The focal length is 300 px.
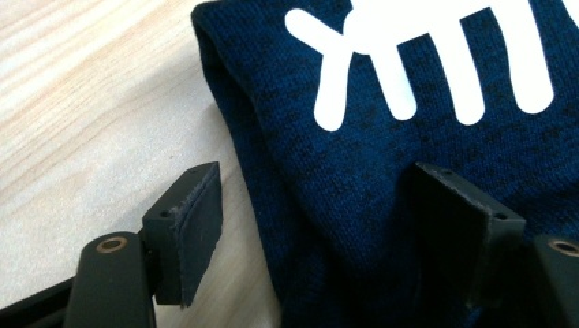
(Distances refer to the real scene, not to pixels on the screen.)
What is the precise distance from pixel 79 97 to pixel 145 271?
8.6cm

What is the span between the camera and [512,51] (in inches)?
3.84

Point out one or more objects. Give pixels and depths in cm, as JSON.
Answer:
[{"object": "garment", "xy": [381, 157], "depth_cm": 8.4}]

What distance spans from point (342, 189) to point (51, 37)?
123 mm

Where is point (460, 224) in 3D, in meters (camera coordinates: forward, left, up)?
(0.071, -0.041, -0.015)

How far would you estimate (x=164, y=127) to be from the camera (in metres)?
0.111

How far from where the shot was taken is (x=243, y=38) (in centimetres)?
7.7

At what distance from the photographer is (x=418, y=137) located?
0.298 feet

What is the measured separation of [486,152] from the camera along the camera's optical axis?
0.296ft

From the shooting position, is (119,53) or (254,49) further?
(119,53)

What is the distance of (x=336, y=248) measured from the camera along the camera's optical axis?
78 mm

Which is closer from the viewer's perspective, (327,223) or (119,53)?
(327,223)

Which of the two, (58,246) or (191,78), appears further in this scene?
(191,78)

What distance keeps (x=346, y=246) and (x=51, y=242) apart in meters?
0.093

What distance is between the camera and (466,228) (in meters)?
0.069

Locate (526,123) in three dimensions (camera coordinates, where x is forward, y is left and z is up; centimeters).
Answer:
(9.9, -8.0, 1.4)

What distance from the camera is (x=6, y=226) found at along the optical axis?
0.094 metres
